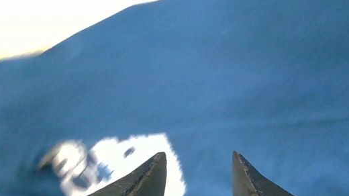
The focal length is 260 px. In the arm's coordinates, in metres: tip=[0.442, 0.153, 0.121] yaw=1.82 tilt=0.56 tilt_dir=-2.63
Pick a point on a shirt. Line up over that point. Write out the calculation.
Shirt: pixel (276, 81)
Spot straight below the gripper: (221, 108)
Gap right in the image ≈ 0.049 m
Gap up in the image ≈ 0.026 m
Image right, in the arm's axes = (cos(yaw), sin(yaw)) = (cos(1.82), sin(1.82)) = (-0.247, 0.969)
Image up, in the arm's axes = (-sin(yaw), cos(yaw)) = (-0.969, -0.247)
Move = gap right × image right + gap up × image up = 0.049 × (-0.247, 0.969) + 0.026 × (-0.969, -0.247) = (-0.037, 0.041) m
Goal = tip + move = (0.442, 0.153) + (-0.037, 0.041) = (0.405, 0.194) m
Length of the move = √((-0.037)² + 0.041²) = 0.055 m
Lined up already (within 0.02 m)? 0.055 ≥ 0.02, so no
